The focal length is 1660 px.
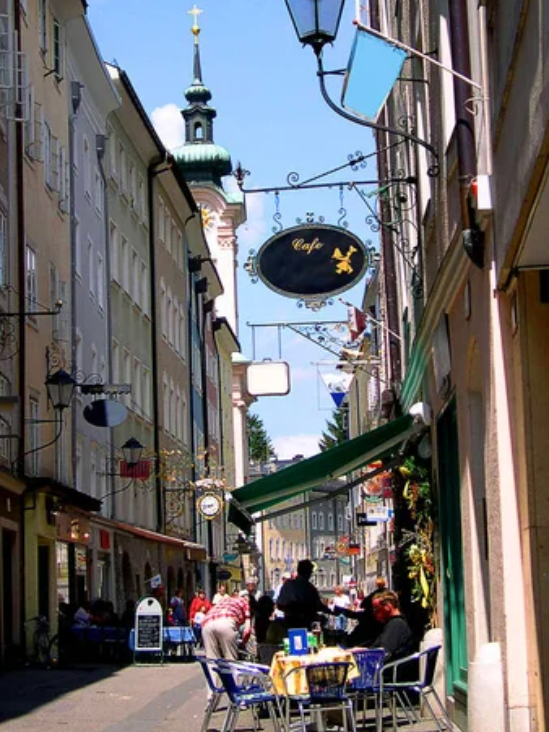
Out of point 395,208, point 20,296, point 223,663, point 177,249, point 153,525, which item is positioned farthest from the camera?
point 177,249

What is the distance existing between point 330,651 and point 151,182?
41.6m

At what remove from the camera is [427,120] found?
16.8 meters

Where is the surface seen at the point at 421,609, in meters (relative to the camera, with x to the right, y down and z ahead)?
(1.76, 2.92, 19.93)

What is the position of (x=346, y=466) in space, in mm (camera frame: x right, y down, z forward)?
(818, 1140, 18774)

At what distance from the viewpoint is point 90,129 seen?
145 ft

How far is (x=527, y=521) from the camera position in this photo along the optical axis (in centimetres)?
1022

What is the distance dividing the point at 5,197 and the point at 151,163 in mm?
23392

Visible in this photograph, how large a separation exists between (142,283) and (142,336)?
2025 mm

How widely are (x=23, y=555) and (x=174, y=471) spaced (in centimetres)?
1644

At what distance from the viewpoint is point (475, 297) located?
12491 mm

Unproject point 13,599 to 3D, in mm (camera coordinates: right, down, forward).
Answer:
(-5035, 4518, 31959)

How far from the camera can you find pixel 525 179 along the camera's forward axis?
8.74 meters

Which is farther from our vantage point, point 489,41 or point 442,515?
point 442,515

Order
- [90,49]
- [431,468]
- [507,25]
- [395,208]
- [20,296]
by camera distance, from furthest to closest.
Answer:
1. [90,49]
2. [20,296]
3. [395,208]
4. [431,468]
5. [507,25]

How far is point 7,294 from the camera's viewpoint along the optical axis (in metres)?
31.5

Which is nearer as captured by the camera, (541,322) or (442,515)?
(541,322)

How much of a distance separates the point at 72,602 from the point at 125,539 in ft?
30.1

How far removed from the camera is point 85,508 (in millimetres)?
38461

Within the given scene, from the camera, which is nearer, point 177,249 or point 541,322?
point 541,322

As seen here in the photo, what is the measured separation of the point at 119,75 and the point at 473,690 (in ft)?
123

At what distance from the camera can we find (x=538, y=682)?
1002 cm

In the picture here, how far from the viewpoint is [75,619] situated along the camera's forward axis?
114 feet
